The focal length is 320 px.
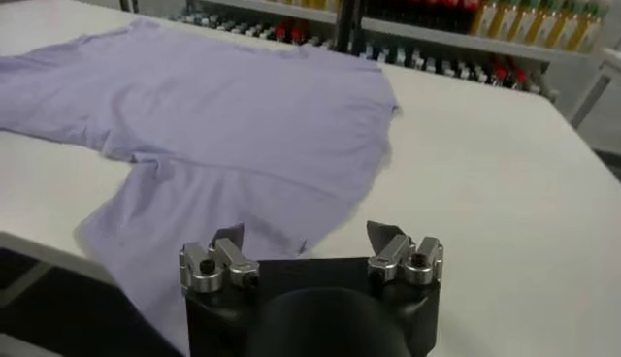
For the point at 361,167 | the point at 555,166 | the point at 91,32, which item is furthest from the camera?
the point at 91,32

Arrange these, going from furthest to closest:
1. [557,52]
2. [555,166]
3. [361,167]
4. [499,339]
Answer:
[557,52]
[555,166]
[361,167]
[499,339]

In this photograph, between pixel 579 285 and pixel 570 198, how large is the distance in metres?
0.14

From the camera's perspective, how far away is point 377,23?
1.30 meters

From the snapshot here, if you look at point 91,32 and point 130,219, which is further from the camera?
point 91,32

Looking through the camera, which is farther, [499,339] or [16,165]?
[16,165]

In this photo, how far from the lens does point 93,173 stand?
0.31m

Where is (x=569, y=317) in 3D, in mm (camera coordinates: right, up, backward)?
(199, -104, -246)

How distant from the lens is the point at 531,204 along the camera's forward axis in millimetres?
349

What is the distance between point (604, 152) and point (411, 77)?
225.0 centimetres

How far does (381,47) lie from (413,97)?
3.732 feet

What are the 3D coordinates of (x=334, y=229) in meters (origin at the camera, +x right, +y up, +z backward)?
(0.020, -0.042, -0.290)

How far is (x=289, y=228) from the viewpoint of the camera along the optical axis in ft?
0.93

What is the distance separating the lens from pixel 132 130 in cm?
36.7

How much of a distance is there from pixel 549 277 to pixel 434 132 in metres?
0.24

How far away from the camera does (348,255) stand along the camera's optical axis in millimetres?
269

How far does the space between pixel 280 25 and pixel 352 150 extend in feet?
4.46

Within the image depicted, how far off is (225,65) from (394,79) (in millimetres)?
302

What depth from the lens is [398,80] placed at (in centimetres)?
58.6

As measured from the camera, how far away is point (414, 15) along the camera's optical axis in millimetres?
1303

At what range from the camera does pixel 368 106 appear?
0.48 meters

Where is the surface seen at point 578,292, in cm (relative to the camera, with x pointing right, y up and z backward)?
(22.3, -9.1, -26.5)

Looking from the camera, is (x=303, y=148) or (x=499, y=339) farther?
(x=303, y=148)
